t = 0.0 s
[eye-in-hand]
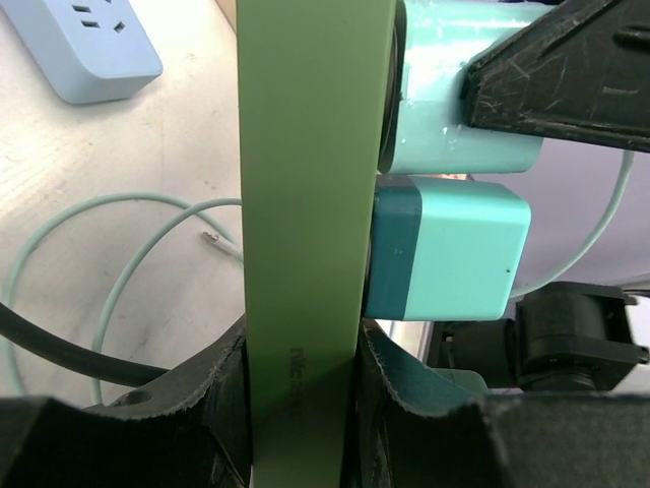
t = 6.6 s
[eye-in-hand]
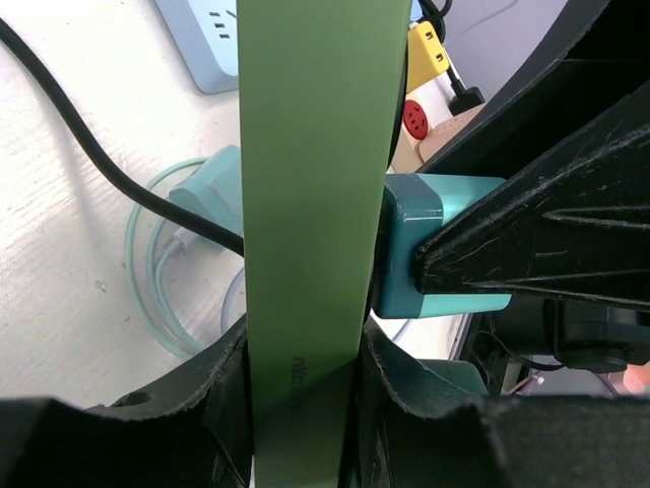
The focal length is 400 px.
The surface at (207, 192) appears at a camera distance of 0.21 metres.
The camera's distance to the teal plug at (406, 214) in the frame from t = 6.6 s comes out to 0.10 metres.
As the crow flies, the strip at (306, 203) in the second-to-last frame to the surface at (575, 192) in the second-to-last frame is 0.58 metres.
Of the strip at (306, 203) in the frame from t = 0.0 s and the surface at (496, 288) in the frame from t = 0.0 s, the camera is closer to the strip at (306, 203) in the frame from t = 0.0 s.
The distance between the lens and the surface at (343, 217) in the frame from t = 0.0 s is 0.09 metres.
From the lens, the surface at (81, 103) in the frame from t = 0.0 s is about 0.18 metres away.
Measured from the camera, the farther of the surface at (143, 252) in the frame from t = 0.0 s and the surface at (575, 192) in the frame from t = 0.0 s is the surface at (575, 192) in the frame from t = 0.0 s.
